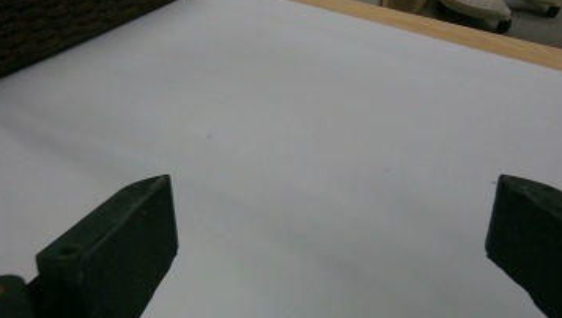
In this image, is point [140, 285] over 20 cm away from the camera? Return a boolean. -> false
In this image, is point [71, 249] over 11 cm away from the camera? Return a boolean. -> false
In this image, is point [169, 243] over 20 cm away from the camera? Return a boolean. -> false
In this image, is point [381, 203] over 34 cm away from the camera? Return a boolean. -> false
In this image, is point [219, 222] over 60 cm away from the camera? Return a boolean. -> false
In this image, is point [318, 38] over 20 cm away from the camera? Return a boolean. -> true
